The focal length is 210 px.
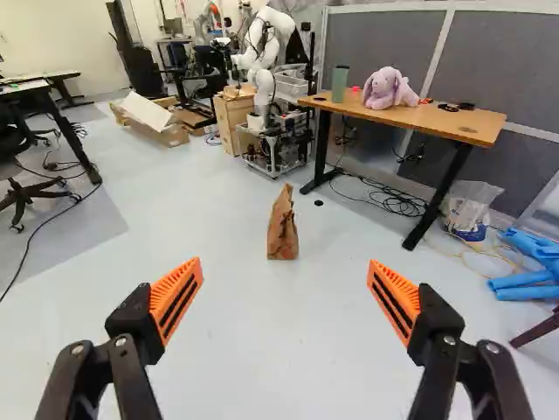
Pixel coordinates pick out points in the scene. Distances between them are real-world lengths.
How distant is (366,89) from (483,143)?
64.3 cm

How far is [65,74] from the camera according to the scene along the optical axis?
3733mm

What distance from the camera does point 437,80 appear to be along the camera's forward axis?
127.7cm

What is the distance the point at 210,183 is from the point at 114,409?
1.542 meters

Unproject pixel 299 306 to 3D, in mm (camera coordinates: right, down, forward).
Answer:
(62, 431, 1019)

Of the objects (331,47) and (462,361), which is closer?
(462,361)

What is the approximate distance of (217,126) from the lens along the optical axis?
292.3 cm

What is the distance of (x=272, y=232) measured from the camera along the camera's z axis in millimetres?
1238

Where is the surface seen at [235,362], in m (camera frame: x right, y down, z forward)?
(-0.207, 0.585, 0.839)

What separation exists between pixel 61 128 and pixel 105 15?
4946mm

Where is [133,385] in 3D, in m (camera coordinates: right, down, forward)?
(-0.063, 0.069, 0.084)

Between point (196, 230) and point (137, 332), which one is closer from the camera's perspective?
point (137, 332)

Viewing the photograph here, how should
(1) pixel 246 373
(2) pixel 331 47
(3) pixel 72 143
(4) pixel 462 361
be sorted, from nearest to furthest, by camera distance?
(4) pixel 462 361, (1) pixel 246 373, (2) pixel 331 47, (3) pixel 72 143

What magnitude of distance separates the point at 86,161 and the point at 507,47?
3.260m

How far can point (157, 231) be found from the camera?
141.9 centimetres

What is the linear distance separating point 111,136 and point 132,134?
0.842 feet

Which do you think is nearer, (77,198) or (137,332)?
(137,332)

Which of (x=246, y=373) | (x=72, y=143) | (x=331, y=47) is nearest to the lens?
(x=246, y=373)

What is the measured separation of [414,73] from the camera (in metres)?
1.346

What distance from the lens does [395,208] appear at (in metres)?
1.597

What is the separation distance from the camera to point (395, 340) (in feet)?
2.945

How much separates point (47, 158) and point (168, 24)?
4.820 m

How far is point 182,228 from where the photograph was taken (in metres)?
1.439
